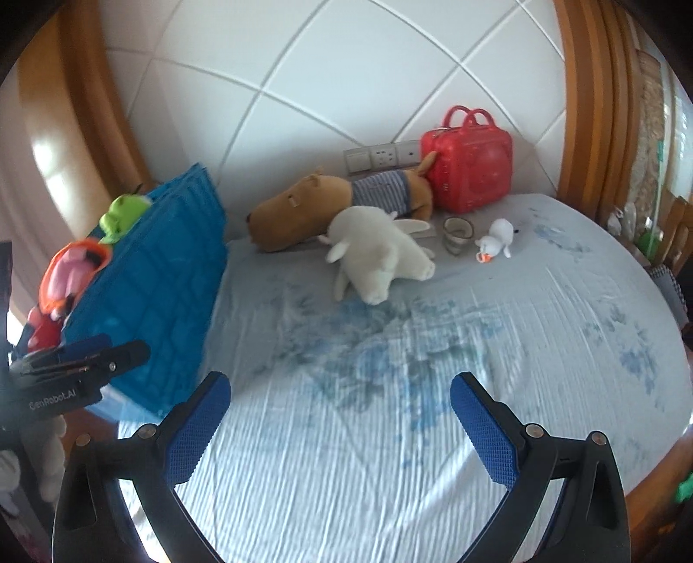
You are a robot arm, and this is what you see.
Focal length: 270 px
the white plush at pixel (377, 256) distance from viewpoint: 50 centimeters.
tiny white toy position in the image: (498, 243)
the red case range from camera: 55 centimeters.
